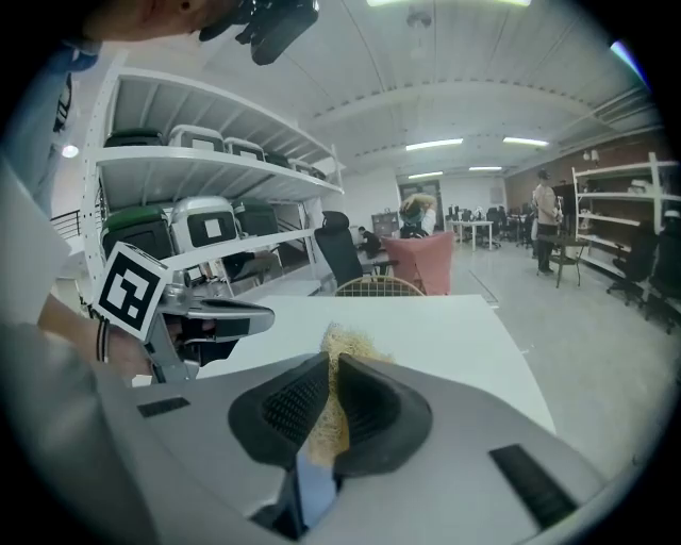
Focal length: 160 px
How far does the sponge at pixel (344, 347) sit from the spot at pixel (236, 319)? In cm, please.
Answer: 12
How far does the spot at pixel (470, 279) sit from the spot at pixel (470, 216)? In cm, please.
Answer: 309
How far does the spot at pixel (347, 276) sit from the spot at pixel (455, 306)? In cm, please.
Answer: 91
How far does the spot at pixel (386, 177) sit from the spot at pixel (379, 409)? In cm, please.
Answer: 551
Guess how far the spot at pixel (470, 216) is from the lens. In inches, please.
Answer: 147
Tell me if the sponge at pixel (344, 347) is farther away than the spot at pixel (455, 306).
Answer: no
